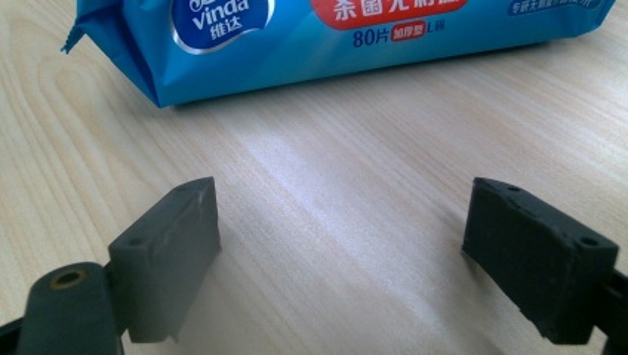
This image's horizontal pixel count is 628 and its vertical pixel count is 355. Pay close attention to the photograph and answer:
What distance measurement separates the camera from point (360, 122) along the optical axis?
0.417ft

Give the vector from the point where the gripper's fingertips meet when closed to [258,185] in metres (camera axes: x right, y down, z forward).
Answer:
(-0.028, -0.004, 0.002)

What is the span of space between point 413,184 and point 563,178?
5.4cm

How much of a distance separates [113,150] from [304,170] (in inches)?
2.91

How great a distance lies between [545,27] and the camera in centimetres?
13.3

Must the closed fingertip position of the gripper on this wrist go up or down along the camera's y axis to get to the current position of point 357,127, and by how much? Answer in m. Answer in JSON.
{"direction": "up", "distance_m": 0.026}

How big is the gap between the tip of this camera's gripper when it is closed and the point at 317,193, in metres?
0.007

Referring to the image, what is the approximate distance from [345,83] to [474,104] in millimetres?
53

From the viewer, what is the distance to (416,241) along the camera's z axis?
0.340 feet

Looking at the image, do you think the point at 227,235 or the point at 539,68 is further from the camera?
the point at 539,68

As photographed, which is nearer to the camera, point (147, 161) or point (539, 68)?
point (147, 161)

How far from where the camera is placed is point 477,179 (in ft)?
0.277

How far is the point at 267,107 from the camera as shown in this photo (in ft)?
0.433

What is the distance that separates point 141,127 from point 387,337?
116 mm

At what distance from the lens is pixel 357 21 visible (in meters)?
0.114

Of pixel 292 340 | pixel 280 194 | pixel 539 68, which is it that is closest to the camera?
pixel 292 340

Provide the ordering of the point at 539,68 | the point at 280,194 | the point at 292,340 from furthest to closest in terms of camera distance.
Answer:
1. the point at 539,68
2. the point at 280,194
3. the point at 292,340

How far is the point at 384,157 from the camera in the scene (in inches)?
4.70

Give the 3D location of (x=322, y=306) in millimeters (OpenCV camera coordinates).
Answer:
(3, 38, 95)

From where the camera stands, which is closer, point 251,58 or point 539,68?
point 251,58

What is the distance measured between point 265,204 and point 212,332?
42mm

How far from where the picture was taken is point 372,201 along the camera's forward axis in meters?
0.111

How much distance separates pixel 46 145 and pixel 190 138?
5.6cm

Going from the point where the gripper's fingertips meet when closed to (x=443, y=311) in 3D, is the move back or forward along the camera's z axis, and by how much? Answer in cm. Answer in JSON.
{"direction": "back", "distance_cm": 1.9}

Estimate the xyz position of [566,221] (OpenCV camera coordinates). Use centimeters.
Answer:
(5.0, 0.9, 6.4)

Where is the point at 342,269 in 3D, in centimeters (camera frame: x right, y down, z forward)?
(0.9, 2.9, 10.0)

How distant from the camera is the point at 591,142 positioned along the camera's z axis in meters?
0.120
